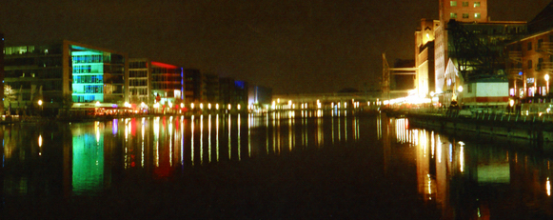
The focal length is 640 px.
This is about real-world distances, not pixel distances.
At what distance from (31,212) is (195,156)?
15326 mm

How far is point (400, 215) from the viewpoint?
13388 millimetres

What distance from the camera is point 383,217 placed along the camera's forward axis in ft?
43.1

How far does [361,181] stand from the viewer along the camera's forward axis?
19.5 metres

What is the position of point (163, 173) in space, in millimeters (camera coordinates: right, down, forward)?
(-3749, 2095, 21318)

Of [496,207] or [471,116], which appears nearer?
[496,207]

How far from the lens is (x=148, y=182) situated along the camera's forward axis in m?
18.8

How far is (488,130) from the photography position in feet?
159

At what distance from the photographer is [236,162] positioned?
85.5 ft

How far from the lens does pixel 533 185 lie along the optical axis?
18462 millimetres

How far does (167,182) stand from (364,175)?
252 inches

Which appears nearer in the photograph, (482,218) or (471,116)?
(482,218)

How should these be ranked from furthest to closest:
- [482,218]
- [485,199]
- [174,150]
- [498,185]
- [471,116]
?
[471,116] > [174,150] > [498,185] > [485,199] > [482,218]

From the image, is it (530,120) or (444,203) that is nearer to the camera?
(444,203)

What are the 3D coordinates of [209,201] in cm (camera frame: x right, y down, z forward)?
(-158, 215, 1531)

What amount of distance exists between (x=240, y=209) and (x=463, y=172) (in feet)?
34.2

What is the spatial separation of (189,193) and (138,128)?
50.9 metres

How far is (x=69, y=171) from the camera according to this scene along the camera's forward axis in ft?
70.5

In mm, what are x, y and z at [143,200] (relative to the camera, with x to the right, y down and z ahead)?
(-3148, 2123, 15240)

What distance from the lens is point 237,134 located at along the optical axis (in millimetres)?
52407

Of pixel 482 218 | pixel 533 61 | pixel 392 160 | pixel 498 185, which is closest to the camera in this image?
pixel 482 218

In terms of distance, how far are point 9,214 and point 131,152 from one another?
17.3 m

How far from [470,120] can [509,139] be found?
1027cm
